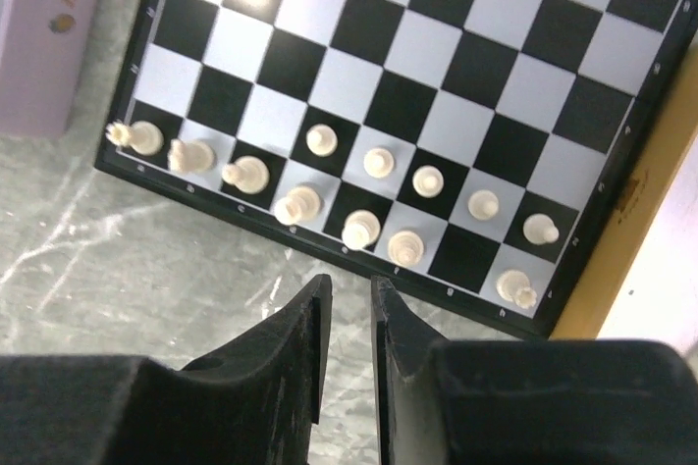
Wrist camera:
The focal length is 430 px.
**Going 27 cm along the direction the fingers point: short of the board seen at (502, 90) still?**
No.

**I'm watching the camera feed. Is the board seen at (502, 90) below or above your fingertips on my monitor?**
Above.

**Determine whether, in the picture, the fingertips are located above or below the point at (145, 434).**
Above.

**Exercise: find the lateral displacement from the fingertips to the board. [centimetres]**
Right: 7.6 cm.

